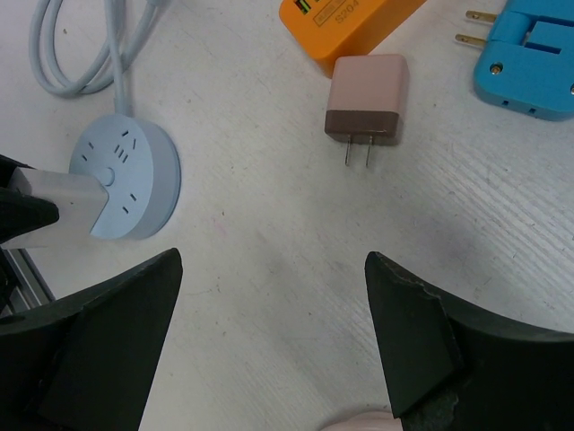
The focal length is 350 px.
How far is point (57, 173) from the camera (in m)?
0.257
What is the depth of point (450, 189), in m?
0.197
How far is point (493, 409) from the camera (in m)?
0.062
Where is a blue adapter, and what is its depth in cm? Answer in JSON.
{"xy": [525, 66], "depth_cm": 16.8}
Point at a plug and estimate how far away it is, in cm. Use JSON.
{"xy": [369, 85], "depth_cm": 19.1}
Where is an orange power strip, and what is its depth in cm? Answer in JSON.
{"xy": [334, 29], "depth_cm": 19.5}
